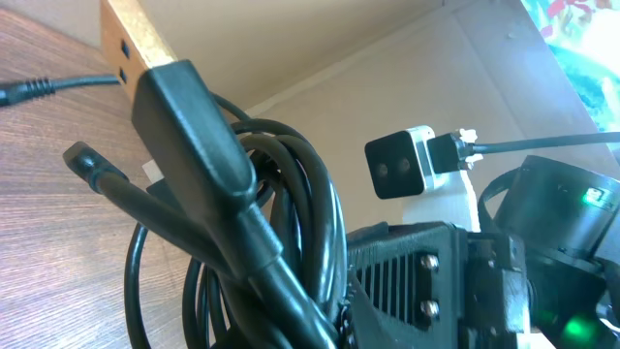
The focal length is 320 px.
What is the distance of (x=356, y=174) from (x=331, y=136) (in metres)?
0.12

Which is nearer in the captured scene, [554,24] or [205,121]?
[205,121]

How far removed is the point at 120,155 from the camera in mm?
428

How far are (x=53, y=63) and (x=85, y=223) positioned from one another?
21.3 cm

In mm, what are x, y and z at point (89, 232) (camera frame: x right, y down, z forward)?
(-241, 62, 339)

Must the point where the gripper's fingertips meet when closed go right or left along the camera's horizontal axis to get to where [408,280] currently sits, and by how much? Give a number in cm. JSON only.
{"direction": "right", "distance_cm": 4.5}

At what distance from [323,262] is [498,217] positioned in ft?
0.64

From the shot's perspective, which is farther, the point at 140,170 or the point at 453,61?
the point at 453,61

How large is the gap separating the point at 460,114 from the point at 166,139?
0.84 meters

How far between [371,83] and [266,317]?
834 mm

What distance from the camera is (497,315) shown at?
0.14m

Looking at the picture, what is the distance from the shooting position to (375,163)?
209 mm

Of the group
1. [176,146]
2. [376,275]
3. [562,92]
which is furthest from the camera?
[562,92]

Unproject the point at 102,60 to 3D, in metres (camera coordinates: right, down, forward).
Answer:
(-0.317, -0.175, 0.473)

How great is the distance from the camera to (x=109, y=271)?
342 mm

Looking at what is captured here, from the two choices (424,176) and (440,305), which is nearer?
(440,305)

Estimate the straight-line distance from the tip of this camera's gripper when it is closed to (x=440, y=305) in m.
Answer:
0.08

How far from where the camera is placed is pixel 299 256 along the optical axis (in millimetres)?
80

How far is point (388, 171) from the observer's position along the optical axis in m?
0.20

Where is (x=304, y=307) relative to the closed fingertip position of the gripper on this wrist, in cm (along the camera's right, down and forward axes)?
(0.0, -0.7, -3.1)

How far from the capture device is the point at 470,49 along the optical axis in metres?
0.78

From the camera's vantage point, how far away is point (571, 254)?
0.627 ft

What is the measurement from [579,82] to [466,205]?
2501 mm

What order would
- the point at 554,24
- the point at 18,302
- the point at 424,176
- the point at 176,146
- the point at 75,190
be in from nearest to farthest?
the point at 176,146 → the point at 424,176 → the point at 18,302 → the point at 75,190 → the point at 554,24

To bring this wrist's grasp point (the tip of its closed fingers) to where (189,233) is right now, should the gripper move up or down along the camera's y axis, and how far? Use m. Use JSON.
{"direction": "up", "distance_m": 0.020}

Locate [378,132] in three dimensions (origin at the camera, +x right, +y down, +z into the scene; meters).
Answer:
(0.178, -0.113, 0.829)

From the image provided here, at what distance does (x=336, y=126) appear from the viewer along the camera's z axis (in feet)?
2.80
